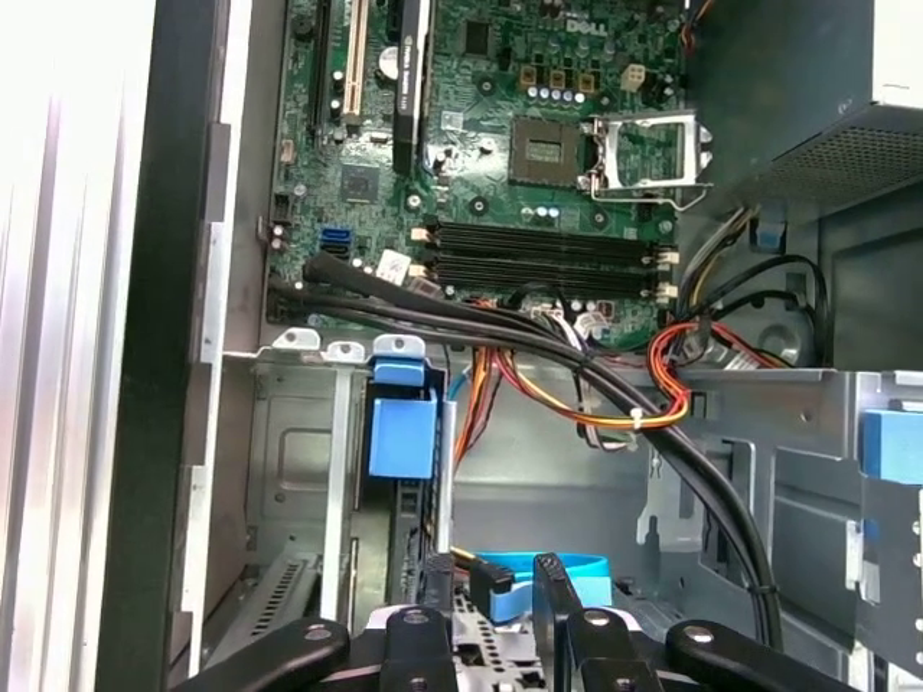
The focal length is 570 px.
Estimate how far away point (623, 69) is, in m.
0.357
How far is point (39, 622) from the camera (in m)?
0.320
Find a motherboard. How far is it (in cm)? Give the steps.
Position in the image: (440, 154)
Edge pixels: (277, 148), (674, 176)
Size in pixels = sqrt((674 - 277)^2 + (176 - 148)^2) = 398 px
True size: about 24.1 cm
Depth = focal length * true size / size in pixels = 570 * 24.1 / 398 = 34.5 cm
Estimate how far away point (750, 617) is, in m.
0.265
